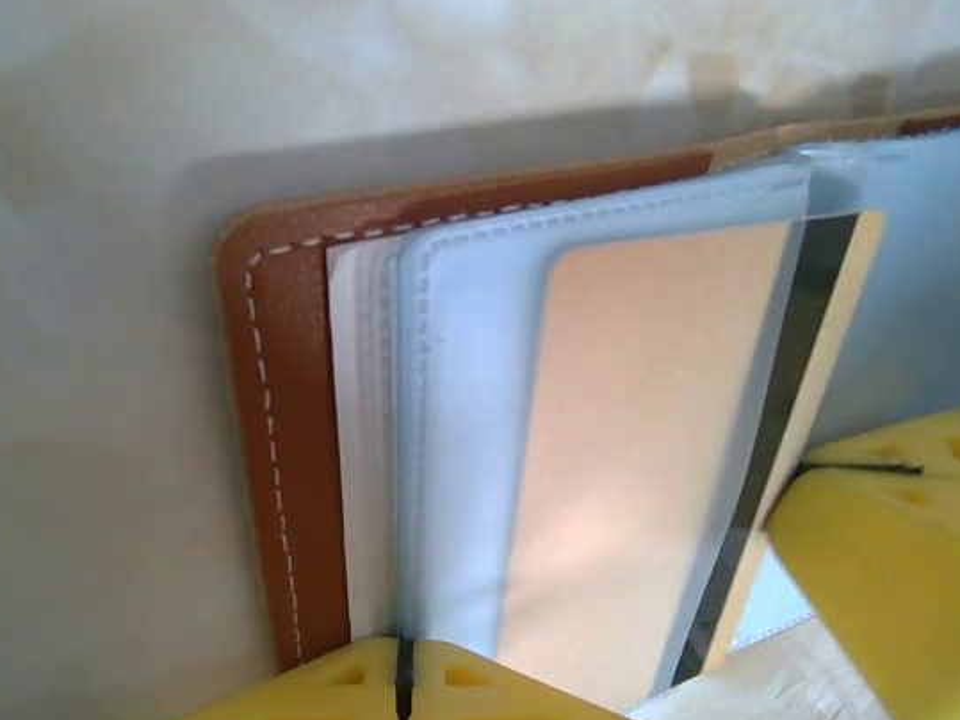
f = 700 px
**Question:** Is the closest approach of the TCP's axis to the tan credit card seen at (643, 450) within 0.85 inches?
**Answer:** no

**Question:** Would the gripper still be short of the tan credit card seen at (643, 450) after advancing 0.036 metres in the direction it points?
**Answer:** no

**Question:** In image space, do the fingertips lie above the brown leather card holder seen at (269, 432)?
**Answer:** No.

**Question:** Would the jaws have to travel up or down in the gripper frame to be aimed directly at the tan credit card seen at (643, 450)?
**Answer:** The gripper should go up.

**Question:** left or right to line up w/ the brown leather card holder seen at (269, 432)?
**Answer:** Easy: left.

